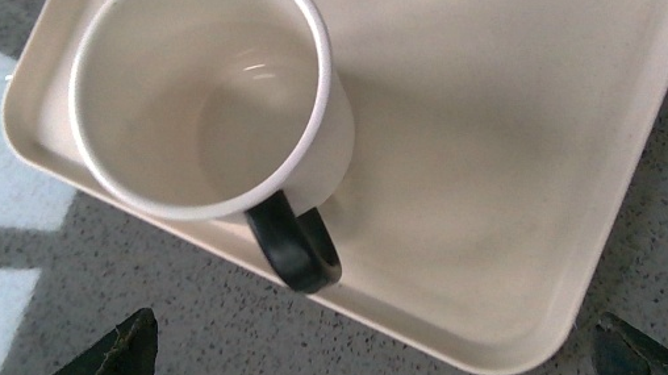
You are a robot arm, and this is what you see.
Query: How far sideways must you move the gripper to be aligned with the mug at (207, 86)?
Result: 69 millimetres to the left
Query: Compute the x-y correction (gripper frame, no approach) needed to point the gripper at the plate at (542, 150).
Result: 88 millimetres to the right, 27 millimetres down
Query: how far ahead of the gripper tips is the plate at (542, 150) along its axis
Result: 145 millimetres
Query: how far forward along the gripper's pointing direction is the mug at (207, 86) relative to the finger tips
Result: 175 millimetres
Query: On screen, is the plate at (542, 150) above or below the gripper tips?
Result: above
